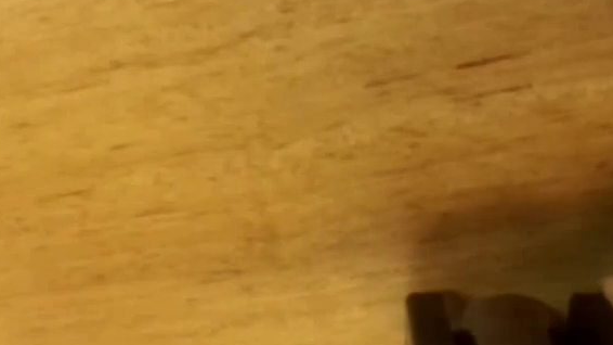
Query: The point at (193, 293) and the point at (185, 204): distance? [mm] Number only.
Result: 22
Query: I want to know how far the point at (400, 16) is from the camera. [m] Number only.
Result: 0.154
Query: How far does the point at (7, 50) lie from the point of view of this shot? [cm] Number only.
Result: 17.6
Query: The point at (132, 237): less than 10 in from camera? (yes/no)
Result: yes
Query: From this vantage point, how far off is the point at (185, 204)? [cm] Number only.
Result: 17.7
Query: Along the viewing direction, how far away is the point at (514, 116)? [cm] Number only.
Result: 15.4
